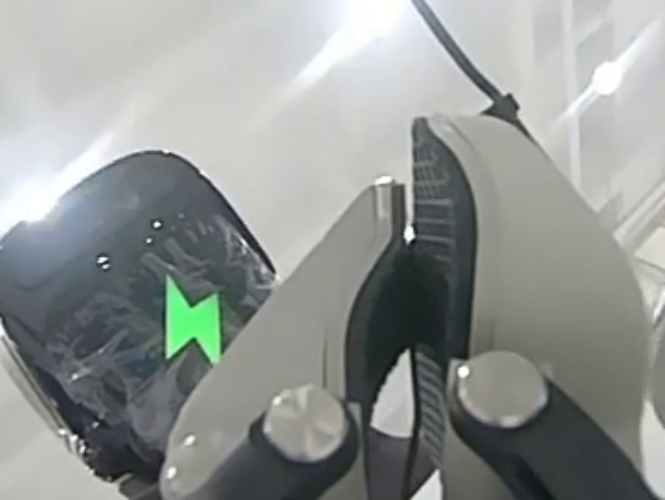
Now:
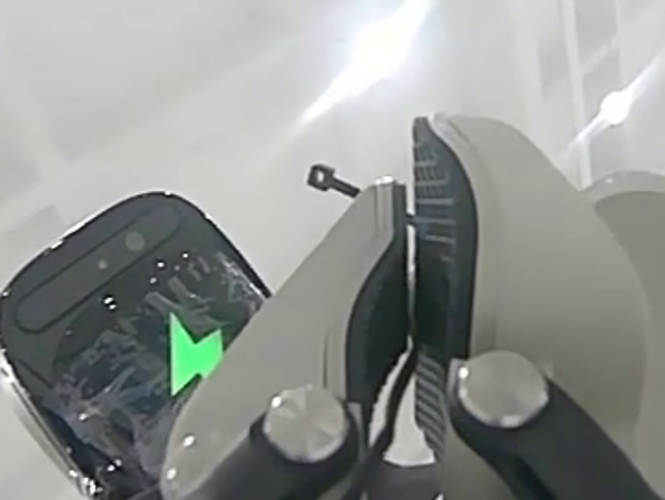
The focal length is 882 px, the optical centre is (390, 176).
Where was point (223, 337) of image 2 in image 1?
[219, 304]
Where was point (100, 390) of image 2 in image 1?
[93, 351]
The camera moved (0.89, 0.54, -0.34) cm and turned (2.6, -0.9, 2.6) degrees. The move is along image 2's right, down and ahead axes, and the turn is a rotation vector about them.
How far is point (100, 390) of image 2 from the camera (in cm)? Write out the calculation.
In image 1: (93, 351)
Lens distortion: too large to triangulate
Depth by eye ≈ 46.9 cm
